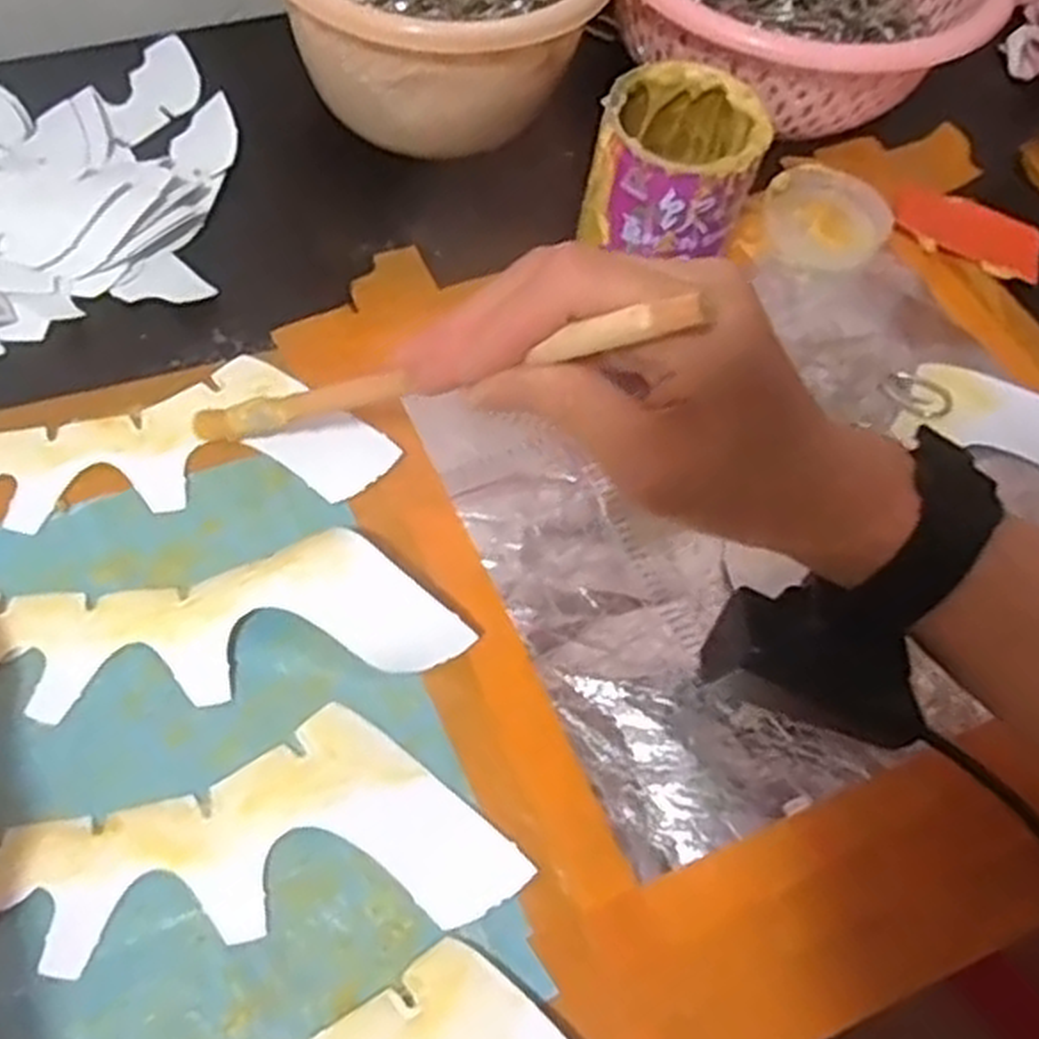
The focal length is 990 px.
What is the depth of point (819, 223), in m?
0.53
